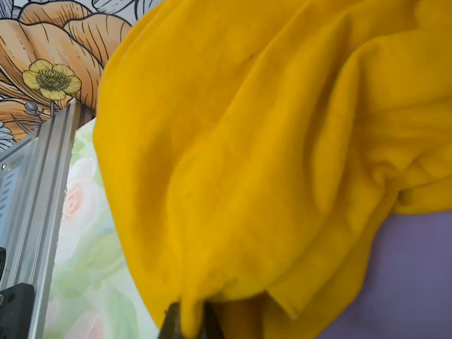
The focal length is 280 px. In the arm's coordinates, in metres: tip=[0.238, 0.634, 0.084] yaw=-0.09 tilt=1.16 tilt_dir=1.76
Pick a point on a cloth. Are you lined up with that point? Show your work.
Cloth: at (364, 69)
Where the gripper would land if it went straight down: (223, 326)
Gap right in the image ≈ 0.073 m
Gap up in the image ≈ 0.058 m
Image right, in the arm's axes = (cos(yaw), sin(yaw)) = (cos(-0.09), sin(-0.09)) = (0.996, -0.090)
Image up, in the arm's axes = (-sin(yaw), cos(yaw)) = (0.090, 0.996)
Move = gap right × image right + gap up × image up = 0.073 × (0.996, -0.090) + 0.058 × (0.090, 0.996) = (0.078, 0.051) m
Target = tip + move = (0.238, 0.634) + (0.078, 0.051) = (0.316, 0.685) m
Distance to move = √(0.078² + 0.051²) = 0.093 m
Lined up (within 0.02 m)? 0.093 ≥ 0.02, so no
